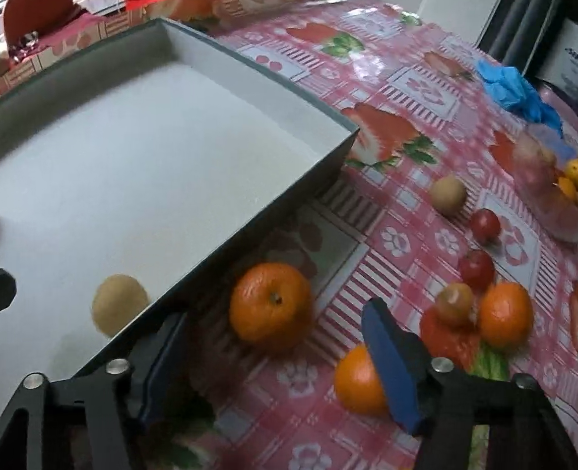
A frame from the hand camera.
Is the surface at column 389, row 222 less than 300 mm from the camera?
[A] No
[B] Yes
B
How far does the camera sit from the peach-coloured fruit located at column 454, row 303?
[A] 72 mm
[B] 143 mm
B
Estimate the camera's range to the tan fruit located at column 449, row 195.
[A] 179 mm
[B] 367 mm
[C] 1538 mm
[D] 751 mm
A
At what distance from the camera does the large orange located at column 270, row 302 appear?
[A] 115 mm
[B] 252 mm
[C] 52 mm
A
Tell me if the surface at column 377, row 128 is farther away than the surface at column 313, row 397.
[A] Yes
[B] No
A
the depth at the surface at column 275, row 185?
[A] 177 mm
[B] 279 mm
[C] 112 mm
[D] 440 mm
A
